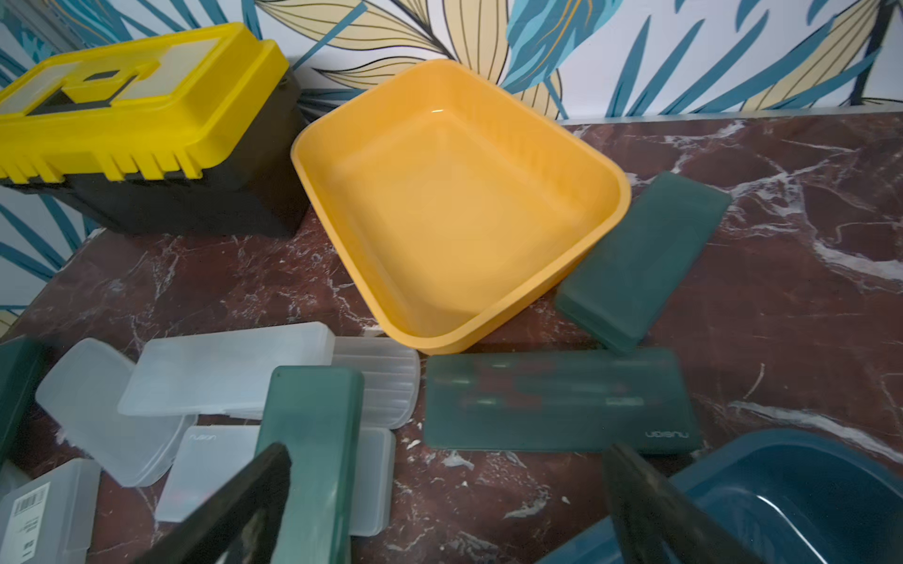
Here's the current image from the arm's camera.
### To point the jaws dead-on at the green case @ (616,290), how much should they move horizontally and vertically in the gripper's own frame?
Right: 137 mm / down: 34 mm

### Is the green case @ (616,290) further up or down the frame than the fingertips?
Up

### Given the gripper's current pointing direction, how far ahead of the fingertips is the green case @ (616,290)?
About 162 mm

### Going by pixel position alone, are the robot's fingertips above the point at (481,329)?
No

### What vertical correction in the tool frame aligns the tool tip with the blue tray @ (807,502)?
Down: 120 mm

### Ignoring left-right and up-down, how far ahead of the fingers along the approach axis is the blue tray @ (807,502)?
About 59 mm

